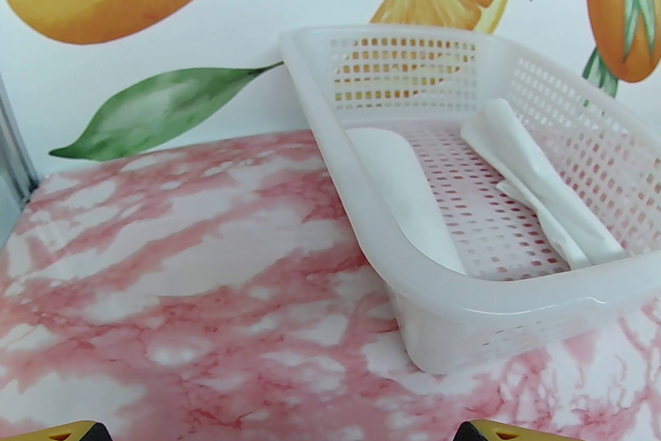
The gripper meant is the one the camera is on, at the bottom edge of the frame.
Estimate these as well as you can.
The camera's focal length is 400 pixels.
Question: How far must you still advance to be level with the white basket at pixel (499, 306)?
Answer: 0.3 inches

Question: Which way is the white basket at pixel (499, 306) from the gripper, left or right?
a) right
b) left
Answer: a)

